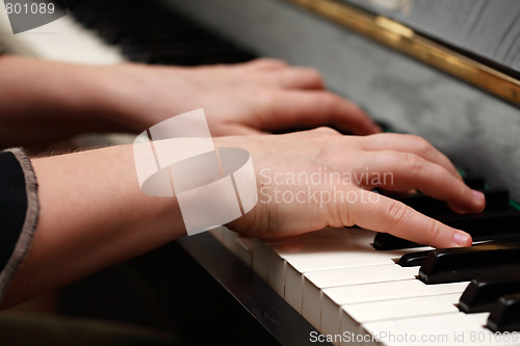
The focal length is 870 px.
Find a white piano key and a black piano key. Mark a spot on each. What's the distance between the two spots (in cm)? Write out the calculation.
White piano key: pixel (375, 295), depth ≈ 37.9 cm
Black piano key: pixel (391, 242), depth ≈ 42.4 cm
Difference across the image ≈ 2.4 cm
Depth difference = 42.4 - 37.9 = 4.5 cm
Distance = sqrt(difference across the image^2 + depth difference^2) = sqrt(2.4^2 + 4.5^2) = 5.1 cm
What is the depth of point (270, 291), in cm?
41.8
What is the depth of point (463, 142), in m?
0.510
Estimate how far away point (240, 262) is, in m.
0.443
